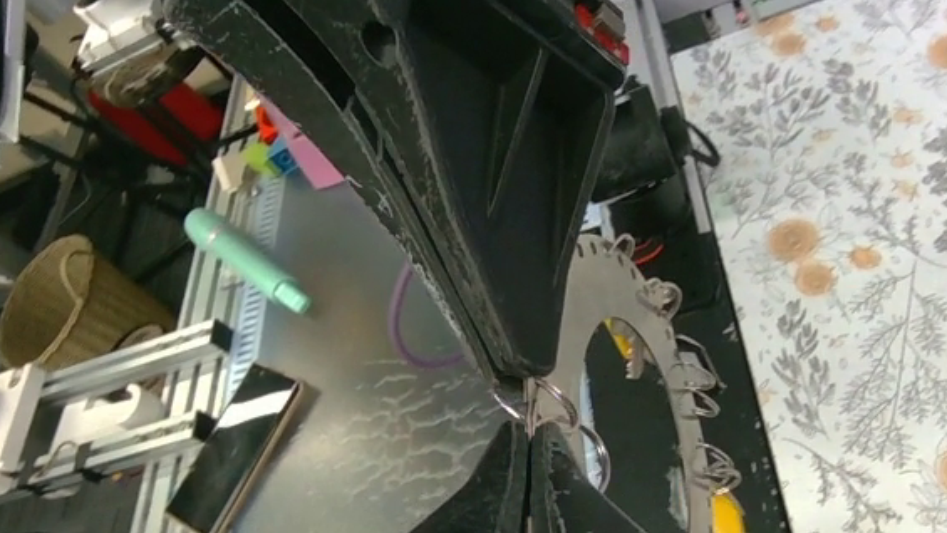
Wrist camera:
<question>For this image, determine the depth of the wicker basket. Use metres.</question>
<answer>1.83 meters.</answer>
<question>i need the depth for the phone
Use metres.</question>
<answer>0.68 meters.</answer>
<question>Estimate the physical length of the phone from the picture. Use metres.</question>
<answer>0.16 meters.</answer>
